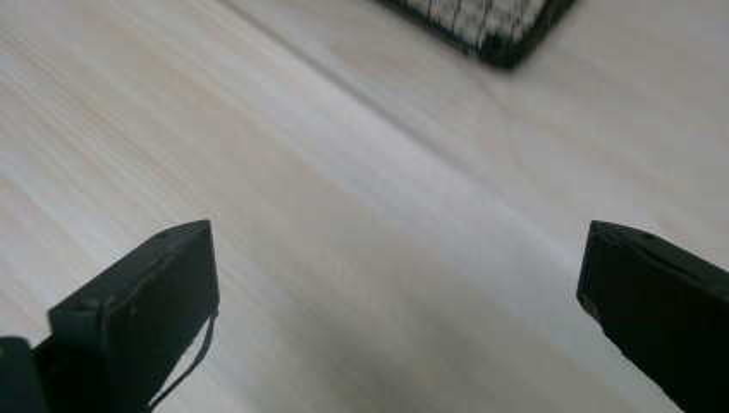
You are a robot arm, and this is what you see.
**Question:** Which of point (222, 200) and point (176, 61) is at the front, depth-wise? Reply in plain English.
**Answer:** Point (222, 200) is closer.

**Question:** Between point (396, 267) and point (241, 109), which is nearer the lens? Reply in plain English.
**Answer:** Looks like point (396, 267).

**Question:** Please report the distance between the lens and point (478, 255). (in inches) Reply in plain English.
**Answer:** It's roughly 5.8 in from the lens.

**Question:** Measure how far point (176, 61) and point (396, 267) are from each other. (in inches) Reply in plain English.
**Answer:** Somewhere around 5.6 in.

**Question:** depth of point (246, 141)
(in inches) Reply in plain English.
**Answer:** The camera is 6.5 in from point (246, 141).

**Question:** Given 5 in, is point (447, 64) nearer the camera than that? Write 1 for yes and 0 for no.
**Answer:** 0

